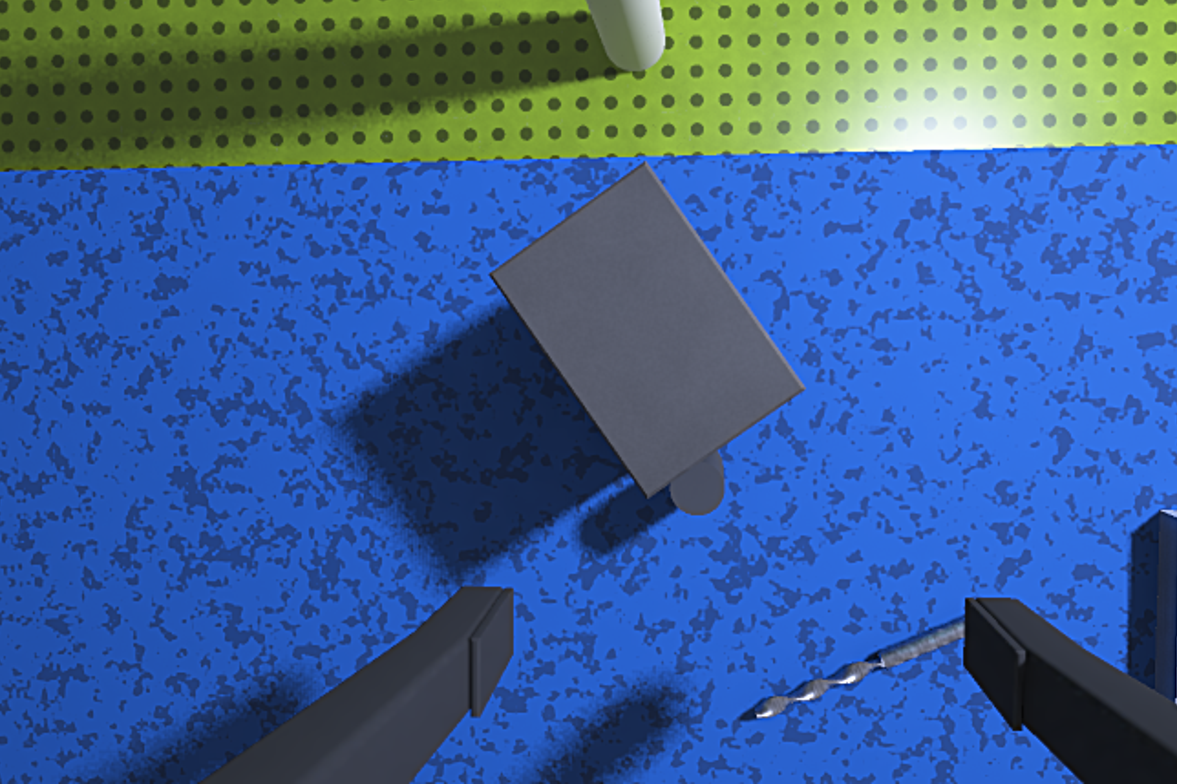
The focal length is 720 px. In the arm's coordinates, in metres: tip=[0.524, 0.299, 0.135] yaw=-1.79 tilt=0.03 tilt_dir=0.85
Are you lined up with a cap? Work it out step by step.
Cap: pixel (700, 487)
Spot straight below the gripper: (729, 525)
Error right in the picture ≈ -0.008 m
Error up in the picture ≈ 0.019 m
Picture right, in the arm's axes = (cos(yaw), sin(yaw)) = (cos(-1.79), sin(-1.79)) = (-0.217, -0.976)
Picture up, in the arm's axes = (-sin(yaw), cos(yaw)) = (0.976, -0.217)
Move = error right × picture right + error up × picture up = -0.008 × (-0.217, -0.976) + 0.019 × (0.976, -0.217) = (0.020, 0.004) m
Goal = tip + move = (0.524, 0.299) + (0.020, 0.004) = (0.544, 0.303) m
Length of the move = √(0.020² + 0.004²) = 0.02040 m
Lined up (within 0.02 m)? 0.02040 ≥ 0.02, so no
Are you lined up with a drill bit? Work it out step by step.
Drill bit: pixel (865, 667)
Spot straight below the gripper: (729, 525)
Error right in the picture ≈ 0.042 m
Error up in the picture ≈ -0.042 m
Picture right, in the arm's axes = (cos(yaw), sin(yaw)) = (cos(-1.79), sin(-1.79)) = (-0.217, -0.976)
Picture up, in the arm's axes = (-sin(yaw), cos(yaw)) = (0.976, -0.217)
Move = error right × picture right + error up × picture up = 0.042 × (-0.217, -0.976) + (-0.042) × (0.976, -0.217) = (-0.050, -0.032) m
Goal = tip + move = (0.524, 0.299) + (-0.050, -0.032) = (0.474, 0.267) m
Length of the move = √((-0.050)² + (-0.032)²) = 0.059 m
Lined up (within 0.02 m)? 0.059 ≥ 0.02, so no
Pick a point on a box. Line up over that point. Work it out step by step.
Box: pixel (647, 329)
Spot straight below the gripper: (729, 525)
Error right in the picture ≈ -0.020 m
Error up in the picture ≈ 0.061 m
Picture right, in the arm's axes = (cos(yaw), sin(yaw)) = (cos(-1.79), sin(-1.79)) = (-0.217, -0.976)
Picture up, in the arm's axes = (-sin(yaw), cos(yaw)) = (0.976, -0.217)
Move = error right × picture right + error up × picture up = -0.020 × (-0.217, -0.976) + 0.061 × (0.976, -0.217) = (0.064, 0.006) m
Goal = tip + move = (0.524, 0.299) + (0.064, 0.006) = (0.588, 0.305) m
Length of the move = √(0.064² + 0.006²) = 0.064 m
Lined up before the move (within 0.02 m)? 0.064 ≥ 0.02, so no
